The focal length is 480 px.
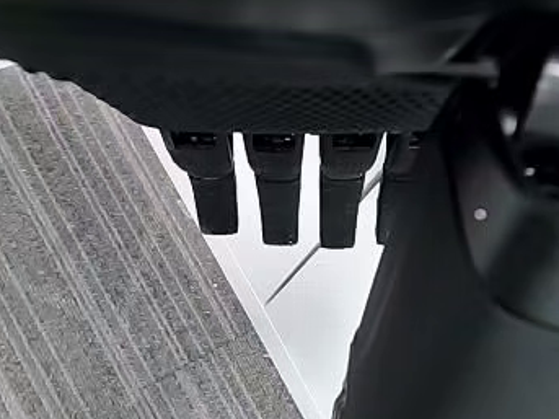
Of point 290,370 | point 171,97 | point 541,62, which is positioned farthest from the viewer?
point 290,370

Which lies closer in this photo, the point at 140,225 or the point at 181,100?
the point at 181,100

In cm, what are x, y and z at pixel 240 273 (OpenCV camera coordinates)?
(-4.4, 7.4, 56.3)

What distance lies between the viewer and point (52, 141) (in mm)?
660

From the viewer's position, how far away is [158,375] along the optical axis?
58.2 centimetres

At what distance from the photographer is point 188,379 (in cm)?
58.7

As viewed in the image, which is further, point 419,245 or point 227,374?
point 227,374

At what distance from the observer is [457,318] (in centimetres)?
4.6

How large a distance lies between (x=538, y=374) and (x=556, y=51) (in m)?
0.030

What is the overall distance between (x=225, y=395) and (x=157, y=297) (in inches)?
5.90

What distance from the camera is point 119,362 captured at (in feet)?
1.900

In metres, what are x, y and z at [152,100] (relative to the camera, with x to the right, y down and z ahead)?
(-0.019, -0.016, 0.078)

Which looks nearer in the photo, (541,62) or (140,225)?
(541,62)

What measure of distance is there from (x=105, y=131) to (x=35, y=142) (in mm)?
84

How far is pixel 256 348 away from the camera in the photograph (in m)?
0.615

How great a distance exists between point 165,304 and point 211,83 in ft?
1.884

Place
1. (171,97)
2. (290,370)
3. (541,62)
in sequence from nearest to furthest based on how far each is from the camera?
(541,62) < (171,97) < (290,370)

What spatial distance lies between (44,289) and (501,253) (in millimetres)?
632

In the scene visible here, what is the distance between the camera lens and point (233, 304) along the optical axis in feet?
2.059

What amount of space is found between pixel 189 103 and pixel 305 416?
0.573 m

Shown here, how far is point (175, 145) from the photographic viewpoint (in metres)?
0.121

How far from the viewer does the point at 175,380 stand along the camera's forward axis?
22.98 inches

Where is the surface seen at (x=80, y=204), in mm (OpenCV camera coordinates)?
(-246, -3, 638)
